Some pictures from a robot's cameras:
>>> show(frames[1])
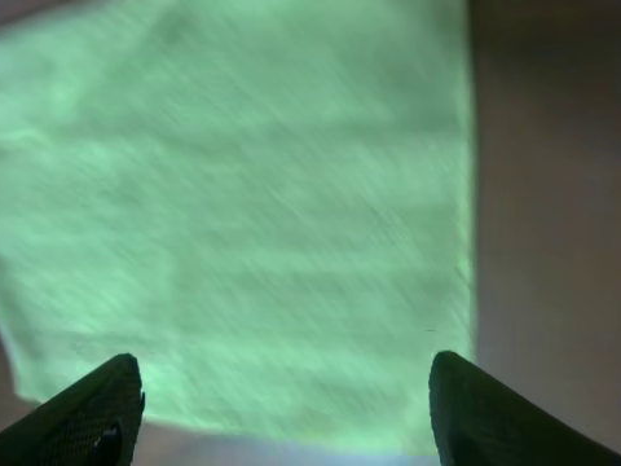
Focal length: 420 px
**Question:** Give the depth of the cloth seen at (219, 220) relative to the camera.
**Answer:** 21.9 centimeters

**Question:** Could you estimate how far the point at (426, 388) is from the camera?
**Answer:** 20.7 centimeters

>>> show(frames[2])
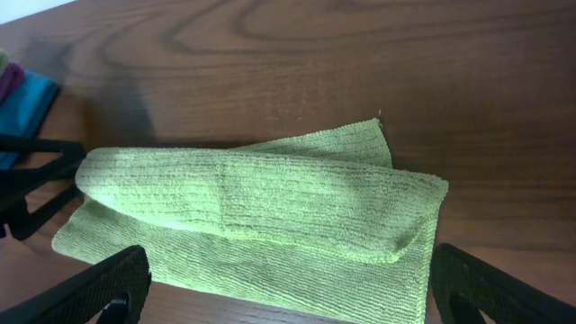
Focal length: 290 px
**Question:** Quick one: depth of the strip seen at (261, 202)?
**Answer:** 20.7 centimeters

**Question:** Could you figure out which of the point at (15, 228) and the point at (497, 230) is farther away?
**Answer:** the point at (15, 228)

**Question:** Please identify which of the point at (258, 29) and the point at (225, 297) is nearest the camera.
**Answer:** the point at (225, 297)

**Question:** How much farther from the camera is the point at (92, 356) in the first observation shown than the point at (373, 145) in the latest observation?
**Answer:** 5.3 centimeters

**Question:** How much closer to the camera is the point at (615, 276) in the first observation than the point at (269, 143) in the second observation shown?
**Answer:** 6.7 centimeters

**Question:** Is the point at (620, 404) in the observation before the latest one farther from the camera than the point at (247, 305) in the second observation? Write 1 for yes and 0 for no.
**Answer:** 0

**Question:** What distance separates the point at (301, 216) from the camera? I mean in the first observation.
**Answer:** 20.6 centimeters

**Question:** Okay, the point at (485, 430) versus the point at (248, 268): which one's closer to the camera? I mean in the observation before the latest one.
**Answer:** the point at (485, 430)

